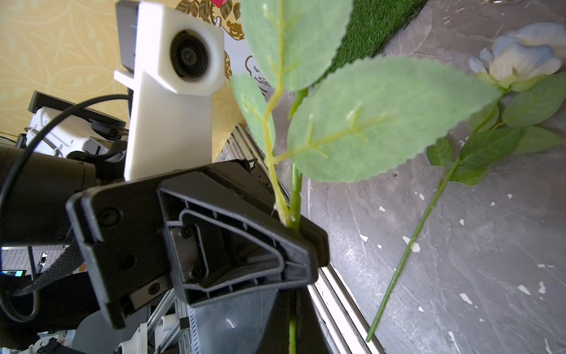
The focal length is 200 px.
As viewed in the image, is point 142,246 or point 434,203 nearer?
point 142,246

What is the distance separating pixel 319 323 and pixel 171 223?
88 millimetres

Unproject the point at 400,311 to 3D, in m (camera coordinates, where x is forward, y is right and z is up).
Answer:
(0.281, 0.157, -0.176)

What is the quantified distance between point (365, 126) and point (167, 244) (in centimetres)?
12.0

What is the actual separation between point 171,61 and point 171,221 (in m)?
0.077

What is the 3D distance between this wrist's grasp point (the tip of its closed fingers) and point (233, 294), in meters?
0.032

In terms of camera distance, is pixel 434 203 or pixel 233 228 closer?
pixel 233 228

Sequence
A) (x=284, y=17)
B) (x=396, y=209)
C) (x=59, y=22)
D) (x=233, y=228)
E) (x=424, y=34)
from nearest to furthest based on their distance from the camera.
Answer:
(x=284, y=17), (x=233, y=228), (x=396, y=209), (x=424, y=34), (x=59, y=22)

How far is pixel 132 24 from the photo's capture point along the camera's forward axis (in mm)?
97

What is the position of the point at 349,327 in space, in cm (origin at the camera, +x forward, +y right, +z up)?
(31.5, 9.6, -22.1)

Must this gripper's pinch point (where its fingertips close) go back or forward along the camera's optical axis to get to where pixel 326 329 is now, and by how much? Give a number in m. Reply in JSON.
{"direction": "back", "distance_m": 0.030}

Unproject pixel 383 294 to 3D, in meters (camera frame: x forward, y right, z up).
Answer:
(0.299, 0.142, -0.163)

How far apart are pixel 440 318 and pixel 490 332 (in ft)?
0.147

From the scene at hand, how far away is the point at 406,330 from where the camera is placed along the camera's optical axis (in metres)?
0.271

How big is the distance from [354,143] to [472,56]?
0.378 m

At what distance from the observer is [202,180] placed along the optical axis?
11.5cm

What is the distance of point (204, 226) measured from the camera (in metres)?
0.111

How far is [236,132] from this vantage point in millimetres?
686

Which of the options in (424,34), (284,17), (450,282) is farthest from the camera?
(424,34)

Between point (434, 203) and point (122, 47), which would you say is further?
point (434, 203)

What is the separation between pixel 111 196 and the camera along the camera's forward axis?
9.6 cm

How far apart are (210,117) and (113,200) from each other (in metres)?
0.069

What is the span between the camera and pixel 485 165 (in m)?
0.258

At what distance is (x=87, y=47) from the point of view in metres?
0.438

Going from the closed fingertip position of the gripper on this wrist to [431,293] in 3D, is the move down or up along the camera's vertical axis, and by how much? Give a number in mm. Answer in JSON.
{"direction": "down", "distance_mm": 92}

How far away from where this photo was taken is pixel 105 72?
0.474 metres

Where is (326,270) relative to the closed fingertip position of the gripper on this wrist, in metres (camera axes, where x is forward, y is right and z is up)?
(0.269, 0.067, -0.108)
